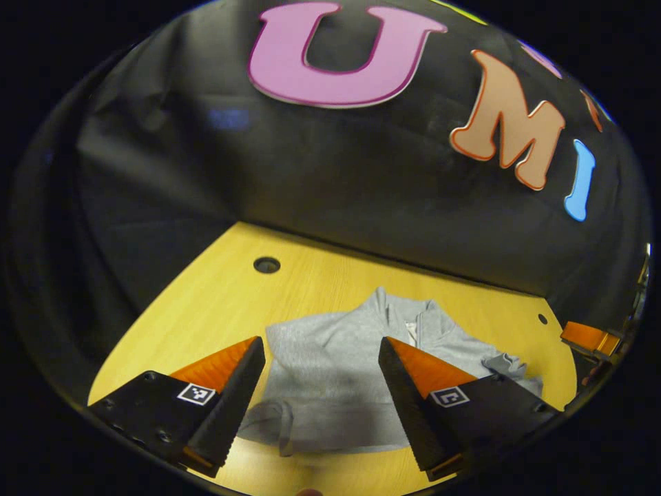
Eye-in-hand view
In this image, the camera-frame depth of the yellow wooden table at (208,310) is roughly 0.294 metres.
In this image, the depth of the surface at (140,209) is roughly 0.319 metres.
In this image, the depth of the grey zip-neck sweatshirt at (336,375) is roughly 0.241 metres.
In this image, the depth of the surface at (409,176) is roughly 0.314 metres.
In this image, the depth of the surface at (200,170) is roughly 0.306 metres.
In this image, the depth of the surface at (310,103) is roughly 0.243 metres.
